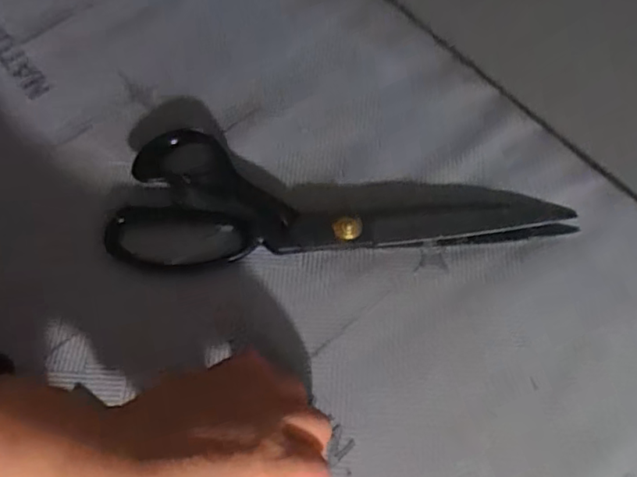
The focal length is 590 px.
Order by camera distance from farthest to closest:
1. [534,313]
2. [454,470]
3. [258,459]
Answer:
[534,313], [454,470], [258,459]

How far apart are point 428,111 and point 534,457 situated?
240 mm

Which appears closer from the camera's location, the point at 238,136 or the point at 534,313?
the point at 534,313

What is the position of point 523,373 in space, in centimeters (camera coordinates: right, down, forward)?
(11.9, 7.9, 34.4)

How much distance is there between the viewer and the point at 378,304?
0.368 meters

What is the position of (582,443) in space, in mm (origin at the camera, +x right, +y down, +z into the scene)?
(147, 115, 330)

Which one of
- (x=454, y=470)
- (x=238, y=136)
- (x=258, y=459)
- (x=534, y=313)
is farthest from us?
(x=238, y=136)

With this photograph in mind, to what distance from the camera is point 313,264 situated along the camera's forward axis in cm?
37.5

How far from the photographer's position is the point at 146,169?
39.5 centimetres

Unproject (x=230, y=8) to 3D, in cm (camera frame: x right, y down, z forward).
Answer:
(-6.6, -17.4, 44.8)

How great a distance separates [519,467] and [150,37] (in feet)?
1.265

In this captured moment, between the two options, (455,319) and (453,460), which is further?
(455,319)

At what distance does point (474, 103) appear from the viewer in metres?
0.432

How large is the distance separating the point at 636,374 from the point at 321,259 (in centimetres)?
19.8

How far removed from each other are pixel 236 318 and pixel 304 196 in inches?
3.66

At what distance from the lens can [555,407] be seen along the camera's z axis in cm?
33.7

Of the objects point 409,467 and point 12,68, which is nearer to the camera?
point 409,467

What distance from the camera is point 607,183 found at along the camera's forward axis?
413mm

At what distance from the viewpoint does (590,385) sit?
341mm

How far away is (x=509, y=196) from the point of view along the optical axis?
39.8cm

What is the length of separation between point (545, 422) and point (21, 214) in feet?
1.129

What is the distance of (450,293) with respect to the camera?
1.216ft
